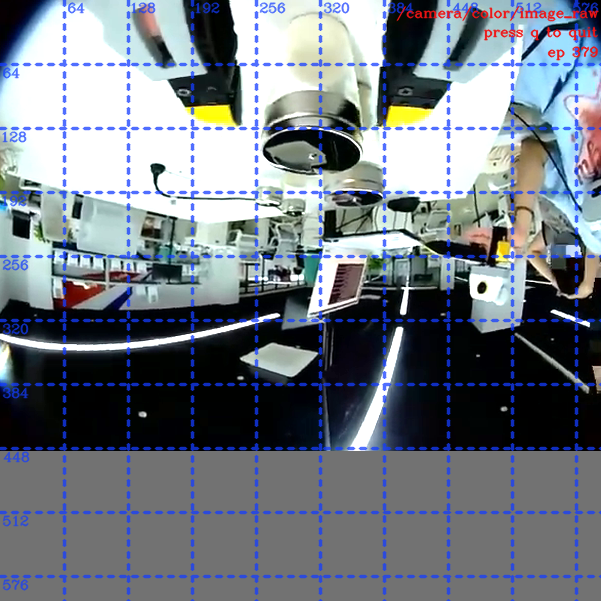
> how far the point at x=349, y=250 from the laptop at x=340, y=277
10.2cm
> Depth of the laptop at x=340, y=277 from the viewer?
75.3cm
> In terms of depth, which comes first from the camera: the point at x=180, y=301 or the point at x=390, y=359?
the point at x=390, y=359
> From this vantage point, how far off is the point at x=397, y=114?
7.5cm
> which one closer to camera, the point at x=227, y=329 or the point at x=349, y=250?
the point at x=349, y=250
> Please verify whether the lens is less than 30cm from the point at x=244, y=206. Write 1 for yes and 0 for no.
0
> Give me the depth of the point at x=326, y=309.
72.1cm
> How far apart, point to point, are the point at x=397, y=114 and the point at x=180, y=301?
565.5cm
